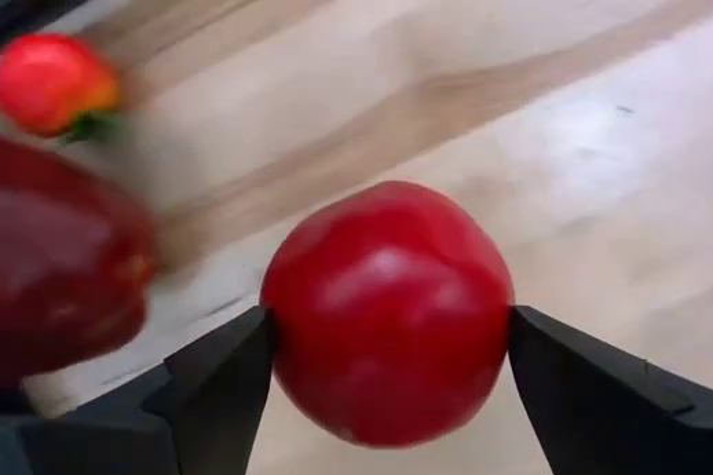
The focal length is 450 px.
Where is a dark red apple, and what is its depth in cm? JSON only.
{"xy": [14, 298], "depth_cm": 11.1}
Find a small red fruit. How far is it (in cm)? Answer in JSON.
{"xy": [50, 83], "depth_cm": 13.1}
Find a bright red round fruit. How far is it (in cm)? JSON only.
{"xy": [386, 315], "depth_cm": 9.4}
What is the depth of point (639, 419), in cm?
6.3
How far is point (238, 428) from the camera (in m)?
0.08
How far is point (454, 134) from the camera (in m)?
0.15
